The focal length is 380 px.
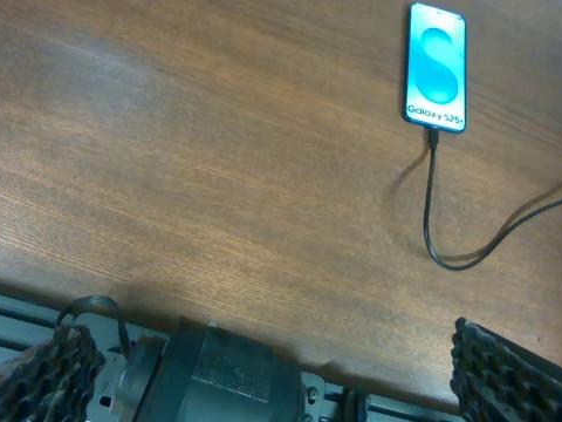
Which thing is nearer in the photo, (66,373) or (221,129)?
(66,373)

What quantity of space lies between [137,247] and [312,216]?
16.1cm

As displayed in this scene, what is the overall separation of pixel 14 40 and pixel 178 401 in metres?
0.354

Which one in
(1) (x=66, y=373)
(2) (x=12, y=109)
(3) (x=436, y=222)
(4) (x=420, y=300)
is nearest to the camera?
(1) (x=66, y=373)

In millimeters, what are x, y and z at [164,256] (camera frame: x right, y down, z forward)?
(-101, 39, 328)

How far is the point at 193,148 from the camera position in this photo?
1.163 ft

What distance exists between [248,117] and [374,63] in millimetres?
163

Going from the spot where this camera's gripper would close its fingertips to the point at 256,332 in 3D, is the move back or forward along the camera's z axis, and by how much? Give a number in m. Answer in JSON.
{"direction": "forward", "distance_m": 0.237}

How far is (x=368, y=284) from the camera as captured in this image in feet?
1.201

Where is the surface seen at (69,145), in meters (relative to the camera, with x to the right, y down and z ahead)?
(-0.184, -0.057, 0.328)

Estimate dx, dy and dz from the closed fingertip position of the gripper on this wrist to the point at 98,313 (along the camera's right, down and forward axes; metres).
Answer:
(-0.133, 0.042, 0.184)

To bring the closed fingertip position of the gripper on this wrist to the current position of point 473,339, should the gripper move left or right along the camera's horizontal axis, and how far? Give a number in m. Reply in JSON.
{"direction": "right", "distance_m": 0.047}

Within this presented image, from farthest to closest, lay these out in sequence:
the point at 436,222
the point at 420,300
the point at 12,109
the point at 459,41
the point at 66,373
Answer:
the point at 459,41 → the point at 436,222 → the point at 420,300 → the point at 12,109 → the point at 66,373

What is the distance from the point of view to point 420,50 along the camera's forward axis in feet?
1.441

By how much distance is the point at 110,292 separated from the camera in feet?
1.020

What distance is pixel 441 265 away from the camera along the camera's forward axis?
15.34 inches

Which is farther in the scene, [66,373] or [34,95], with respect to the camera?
[34,95]

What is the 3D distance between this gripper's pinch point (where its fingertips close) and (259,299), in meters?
0.248

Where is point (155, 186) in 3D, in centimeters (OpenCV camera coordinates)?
(-11.2, -2.1, 33.8)

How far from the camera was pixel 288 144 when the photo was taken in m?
0.379

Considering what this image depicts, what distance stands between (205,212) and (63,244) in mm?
119

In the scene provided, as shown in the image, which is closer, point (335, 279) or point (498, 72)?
point (335, 279)

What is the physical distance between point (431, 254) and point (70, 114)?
0.369 meters

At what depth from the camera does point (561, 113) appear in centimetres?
48.1

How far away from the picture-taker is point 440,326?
375 mm

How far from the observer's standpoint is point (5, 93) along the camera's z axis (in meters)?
0.325

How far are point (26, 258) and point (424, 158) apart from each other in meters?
0.390
